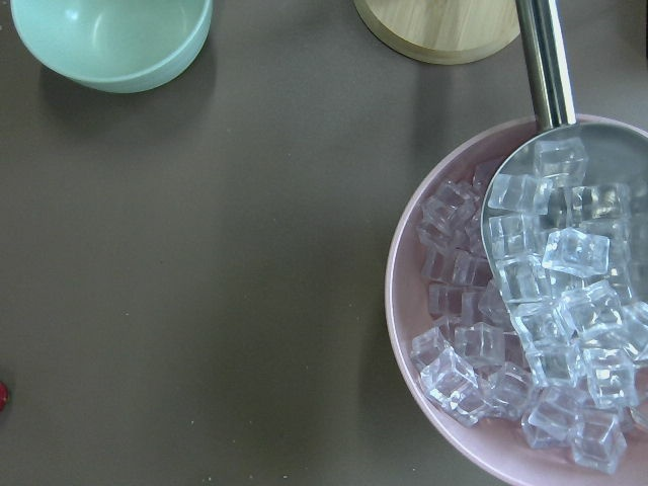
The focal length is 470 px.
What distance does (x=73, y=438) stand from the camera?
1.076 feet

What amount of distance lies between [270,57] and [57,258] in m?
0.22

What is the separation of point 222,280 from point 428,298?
0.15 m

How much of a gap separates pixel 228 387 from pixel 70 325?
0.406 ft

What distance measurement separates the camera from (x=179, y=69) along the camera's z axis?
334 millimetres

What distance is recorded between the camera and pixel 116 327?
0.34m

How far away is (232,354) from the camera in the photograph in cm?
33.7

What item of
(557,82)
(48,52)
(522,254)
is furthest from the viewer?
(48,52)

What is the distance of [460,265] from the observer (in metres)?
0.30

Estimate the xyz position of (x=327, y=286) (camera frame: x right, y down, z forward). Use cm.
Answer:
(0.2, 3.3, 34.4)

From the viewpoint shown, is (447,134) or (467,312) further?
(447,134)

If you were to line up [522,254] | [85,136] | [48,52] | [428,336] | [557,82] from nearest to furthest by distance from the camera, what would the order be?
[557,82], [522,254], [428,336], [48,52], [85,136]

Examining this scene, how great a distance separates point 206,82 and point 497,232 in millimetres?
248

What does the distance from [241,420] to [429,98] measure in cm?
27.8

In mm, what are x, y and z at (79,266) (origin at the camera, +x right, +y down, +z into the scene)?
(-182, 19, 346)

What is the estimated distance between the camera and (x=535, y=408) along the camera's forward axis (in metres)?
0.26

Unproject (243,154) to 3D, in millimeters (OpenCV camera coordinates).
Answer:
(-63, -67, 358)

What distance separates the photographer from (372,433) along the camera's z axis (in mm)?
328

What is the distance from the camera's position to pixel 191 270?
0.34 meters

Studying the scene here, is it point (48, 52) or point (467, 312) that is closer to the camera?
point (467, 312)

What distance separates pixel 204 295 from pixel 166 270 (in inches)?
1.32

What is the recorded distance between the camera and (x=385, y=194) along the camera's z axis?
354mm

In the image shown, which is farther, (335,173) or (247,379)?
(335,173)
